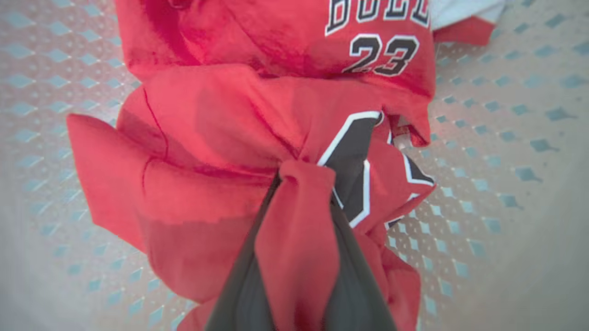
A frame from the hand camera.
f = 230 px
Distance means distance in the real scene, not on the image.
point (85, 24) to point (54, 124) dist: 11.2 cm
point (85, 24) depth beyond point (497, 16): 6.4 cm
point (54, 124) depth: 22.3 cm
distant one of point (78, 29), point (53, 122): Point (53, 122)
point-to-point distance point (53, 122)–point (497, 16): 38.7 cm
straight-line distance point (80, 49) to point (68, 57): 2.0 cm
